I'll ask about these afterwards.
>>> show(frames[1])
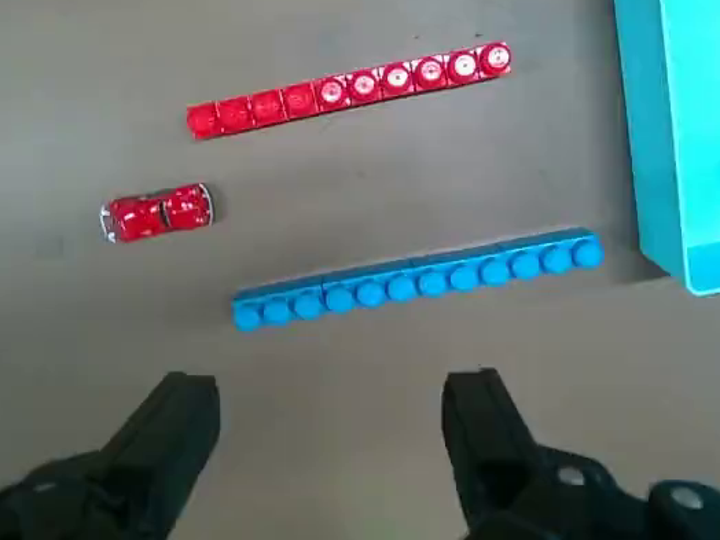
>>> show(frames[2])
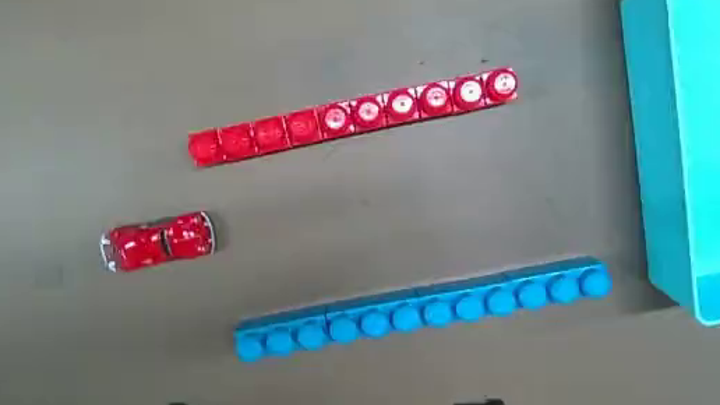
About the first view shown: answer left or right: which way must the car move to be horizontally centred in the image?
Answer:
Right.
